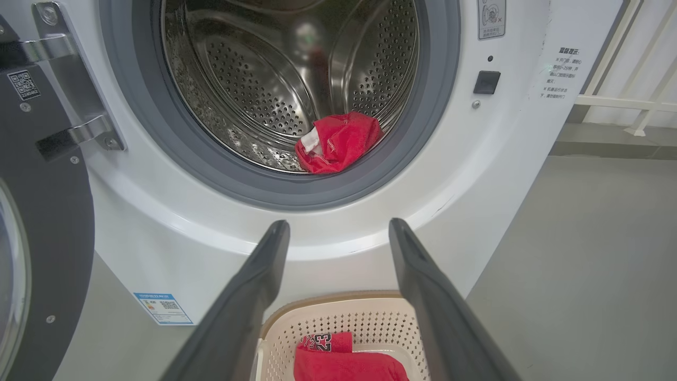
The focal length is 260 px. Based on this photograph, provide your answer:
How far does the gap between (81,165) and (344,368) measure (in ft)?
1.48

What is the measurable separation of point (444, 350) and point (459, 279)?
439mm

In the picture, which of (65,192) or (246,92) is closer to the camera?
(65,192)

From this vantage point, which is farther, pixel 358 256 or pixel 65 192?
pixel 358 256

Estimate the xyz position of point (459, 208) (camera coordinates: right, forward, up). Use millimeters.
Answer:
(157, 339, -33)

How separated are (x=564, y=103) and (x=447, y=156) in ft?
0.42

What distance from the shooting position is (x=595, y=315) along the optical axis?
54.0 cm

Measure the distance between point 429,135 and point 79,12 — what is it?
0.36 meters

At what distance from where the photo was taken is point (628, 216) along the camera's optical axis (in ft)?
2.61

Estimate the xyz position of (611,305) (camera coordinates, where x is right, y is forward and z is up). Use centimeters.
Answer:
(62.4, 55.6, -28.0)

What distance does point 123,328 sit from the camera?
510 mm

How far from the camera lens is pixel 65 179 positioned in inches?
9.09

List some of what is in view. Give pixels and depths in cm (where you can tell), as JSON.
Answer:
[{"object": "red garment", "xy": [339, 141], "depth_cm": 37.9}, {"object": "basket", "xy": [339, 317], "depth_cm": 44.8}, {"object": "washing machine door", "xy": [48, 222]}]

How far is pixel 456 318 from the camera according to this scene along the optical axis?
0.06 m

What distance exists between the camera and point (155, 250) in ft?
1.19

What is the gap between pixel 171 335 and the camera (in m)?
0.51

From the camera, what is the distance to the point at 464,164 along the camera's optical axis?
0.31 meters
